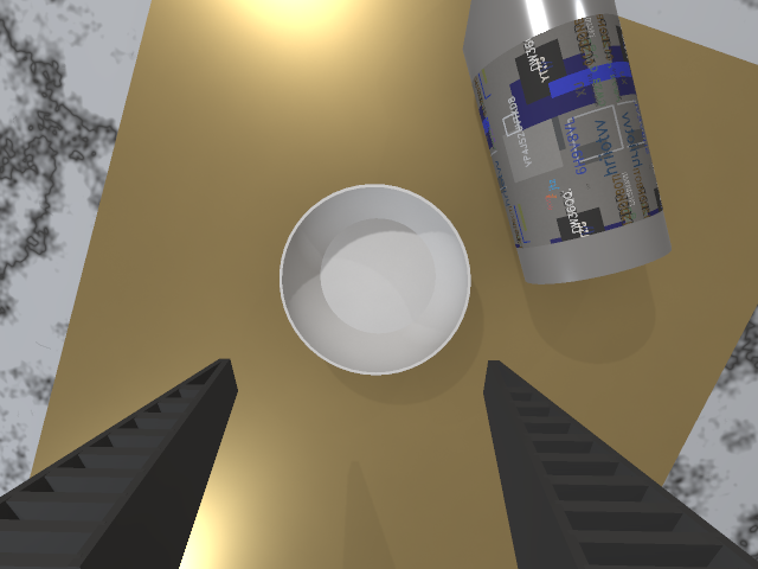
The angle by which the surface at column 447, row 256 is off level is 52°.
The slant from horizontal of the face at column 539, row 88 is 26°.
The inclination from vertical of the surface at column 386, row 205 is 39°.
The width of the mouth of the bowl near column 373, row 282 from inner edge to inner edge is 0.080 meters.
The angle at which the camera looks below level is 81°.
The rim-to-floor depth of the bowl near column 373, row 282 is 0.021 meters.
